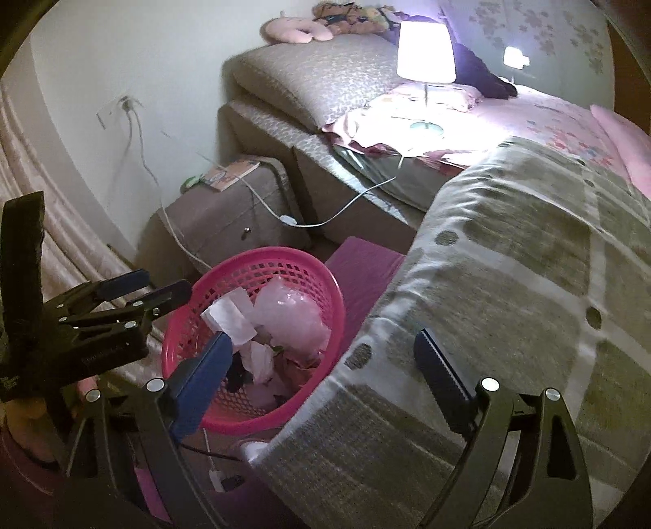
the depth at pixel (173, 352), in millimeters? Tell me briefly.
Around 237 millimetres.
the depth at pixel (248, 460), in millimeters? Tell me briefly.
Around 106 millimetres.
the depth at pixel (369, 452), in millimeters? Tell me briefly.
Around 90 millimetres.
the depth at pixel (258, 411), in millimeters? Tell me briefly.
Around 286 millimetres.
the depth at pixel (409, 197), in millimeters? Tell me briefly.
Around 665 millimetres.
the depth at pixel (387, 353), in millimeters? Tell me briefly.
Around 119 millimetres.
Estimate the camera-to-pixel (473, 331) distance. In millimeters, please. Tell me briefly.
113 millimetres from the camera.
